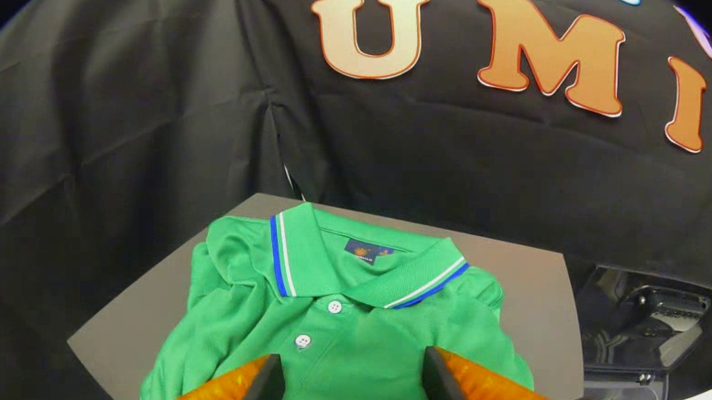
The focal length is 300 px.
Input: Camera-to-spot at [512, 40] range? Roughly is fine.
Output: Roughly 58 centimeters.
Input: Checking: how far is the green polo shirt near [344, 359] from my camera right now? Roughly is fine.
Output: Depth: 14 centimeters.
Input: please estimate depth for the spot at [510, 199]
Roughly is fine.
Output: Roughly 79 centimeters from the viewpoint.
